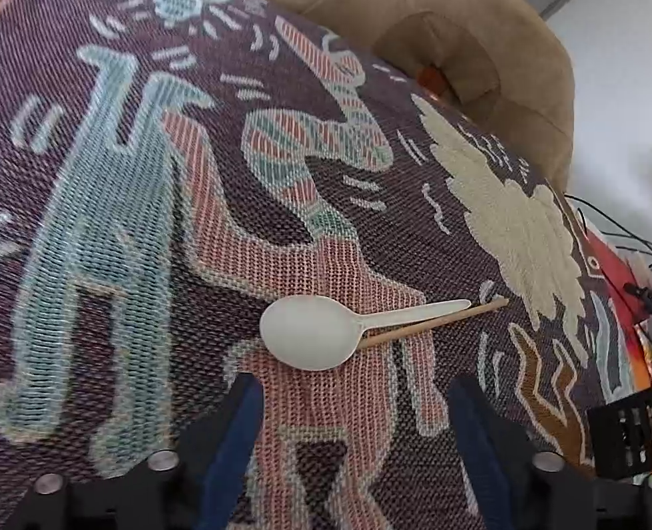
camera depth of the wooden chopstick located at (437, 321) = 23.4 centimeters.
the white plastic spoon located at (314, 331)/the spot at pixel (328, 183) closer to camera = The white plastic spoon located at (314, 331).
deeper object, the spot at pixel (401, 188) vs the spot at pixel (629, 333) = The spot at pixel (629, 333).
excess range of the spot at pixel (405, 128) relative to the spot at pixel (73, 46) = 15.5 centimeters.
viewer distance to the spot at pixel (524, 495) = 6.4 centimeters.
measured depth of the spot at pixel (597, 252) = 53.8 centimeters.
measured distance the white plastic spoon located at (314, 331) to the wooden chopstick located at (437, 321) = 8.7 centimeters.
